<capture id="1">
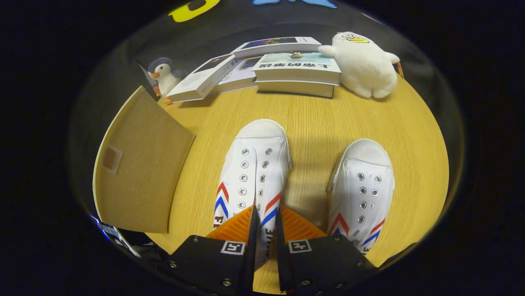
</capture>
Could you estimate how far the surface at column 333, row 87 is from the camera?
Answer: approximately 20 cm
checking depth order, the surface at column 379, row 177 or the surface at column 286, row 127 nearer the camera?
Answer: the surface at column 379, row 177
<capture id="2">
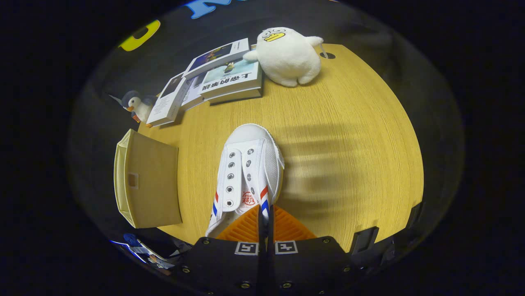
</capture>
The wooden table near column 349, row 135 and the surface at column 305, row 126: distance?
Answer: approximately 10 cm
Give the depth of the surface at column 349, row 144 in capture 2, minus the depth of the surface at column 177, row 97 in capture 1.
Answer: -4 cm
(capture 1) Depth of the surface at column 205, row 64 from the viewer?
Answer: approximately 37 cm
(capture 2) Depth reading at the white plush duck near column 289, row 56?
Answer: approximately 20 cm
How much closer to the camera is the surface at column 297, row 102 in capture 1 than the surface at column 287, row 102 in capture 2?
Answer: 5 cm
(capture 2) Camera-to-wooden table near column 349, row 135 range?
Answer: approximately 25 cm
